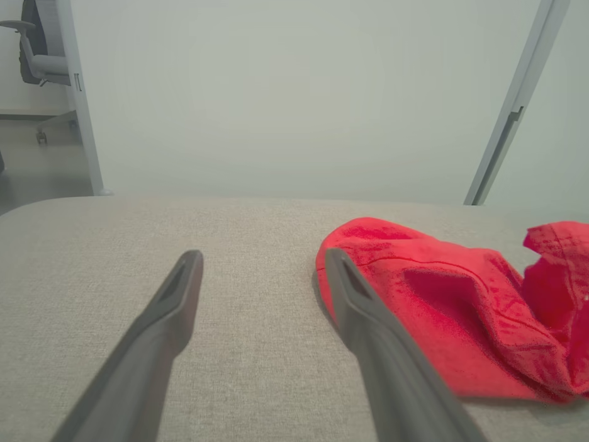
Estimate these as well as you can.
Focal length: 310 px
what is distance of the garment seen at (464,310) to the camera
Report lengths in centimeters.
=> about 21.5 cm
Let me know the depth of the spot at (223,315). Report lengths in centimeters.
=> about 24.5 cm
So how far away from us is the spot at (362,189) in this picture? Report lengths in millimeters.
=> about 834 mm
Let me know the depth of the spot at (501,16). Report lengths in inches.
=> about 27.0 in
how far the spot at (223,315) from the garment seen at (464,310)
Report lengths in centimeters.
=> about 17.6 cm
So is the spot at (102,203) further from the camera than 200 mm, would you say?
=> yes
